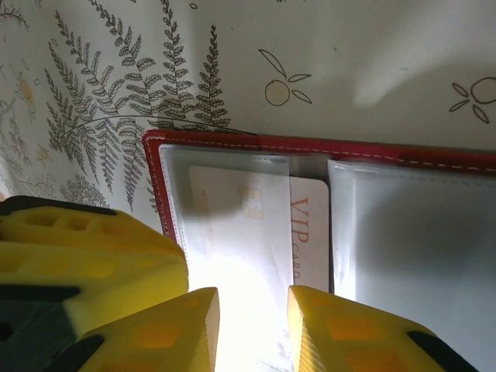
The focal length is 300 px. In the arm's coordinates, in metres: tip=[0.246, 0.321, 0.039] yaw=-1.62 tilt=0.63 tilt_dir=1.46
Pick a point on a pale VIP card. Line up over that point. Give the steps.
Pale VIP card: at (308, 193)
Where the gripper would land: (288, 264)
Offset right in the picture ≈ 0.006 m
Offset up in the picture ≈ 0.030 m
Picture right, in the arm's axes = (cos(yaw), sin(yaw)) = (cos(-1.62), sin(-1.62)) = (-0.049, -0.999)
Picture up, in the arm's axes = (-sin(yaw), cos(yaw)) = (0.999, -0.049)
Move = offset right × picture right + offset up × picture up = 0.006 × (-0.049, -0.999) + 0.030 × (0.999, -0.049) = (0.030, -0.007) m
Target = tip + move = (0.246, 0.321) + (0.030, -0.007) = (0.276, 0.314) m
Length of the move = √(0.030² + (-0.007)²) = 0.031 m
Lined up already (within 0.02 m)? 0.031 ≥ 0.02, so no
